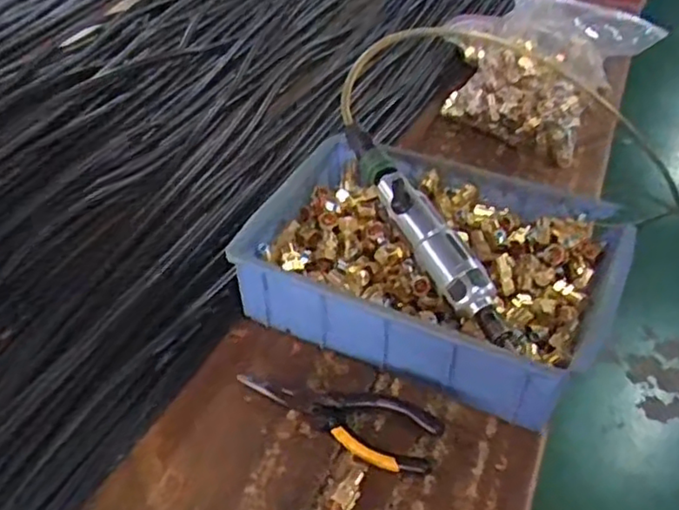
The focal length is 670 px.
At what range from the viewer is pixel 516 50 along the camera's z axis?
76.2cm

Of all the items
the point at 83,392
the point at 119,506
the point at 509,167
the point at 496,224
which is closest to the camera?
the point at 119,506

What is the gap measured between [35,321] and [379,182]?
1.059 ft

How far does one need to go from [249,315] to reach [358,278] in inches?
4.18

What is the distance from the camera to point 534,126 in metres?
0.75

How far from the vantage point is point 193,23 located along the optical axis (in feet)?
3.22

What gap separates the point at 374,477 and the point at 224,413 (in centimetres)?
12.8

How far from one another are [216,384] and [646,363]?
50.89 inches

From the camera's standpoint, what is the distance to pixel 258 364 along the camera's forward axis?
0.56 m

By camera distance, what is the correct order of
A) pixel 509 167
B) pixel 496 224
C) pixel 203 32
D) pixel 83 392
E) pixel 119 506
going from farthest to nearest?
pixel 203 32
pixel 509 167
pixel 496 224
pixel 83 392
pixel 119 506

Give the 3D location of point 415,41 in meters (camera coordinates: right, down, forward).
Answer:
(0.107, -0.301, 0.943)

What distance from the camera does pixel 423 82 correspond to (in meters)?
0.87

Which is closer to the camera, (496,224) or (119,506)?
(119,506)

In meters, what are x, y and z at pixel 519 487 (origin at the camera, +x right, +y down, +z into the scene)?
(0.130, 0.168, 0.482)

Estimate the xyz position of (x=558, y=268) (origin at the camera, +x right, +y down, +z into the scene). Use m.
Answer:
(0.186, 0.011, 0.568)

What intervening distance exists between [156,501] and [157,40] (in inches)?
27.14

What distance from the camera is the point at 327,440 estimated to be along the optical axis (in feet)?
1.66

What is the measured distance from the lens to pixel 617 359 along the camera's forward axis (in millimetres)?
1584

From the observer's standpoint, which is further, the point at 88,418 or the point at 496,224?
the point at 496,224

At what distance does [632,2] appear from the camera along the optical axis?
108.9 cm

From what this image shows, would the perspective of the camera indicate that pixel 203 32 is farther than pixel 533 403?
Yes

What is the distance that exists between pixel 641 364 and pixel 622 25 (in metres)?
1.02

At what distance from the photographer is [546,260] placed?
0.57 meters
